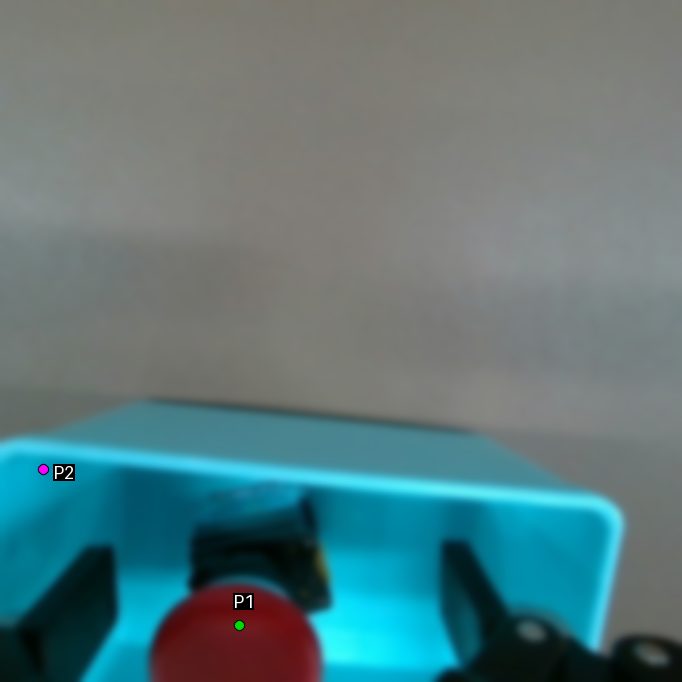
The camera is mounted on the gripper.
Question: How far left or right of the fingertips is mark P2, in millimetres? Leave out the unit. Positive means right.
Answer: -58

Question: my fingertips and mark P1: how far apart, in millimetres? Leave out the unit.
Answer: 51

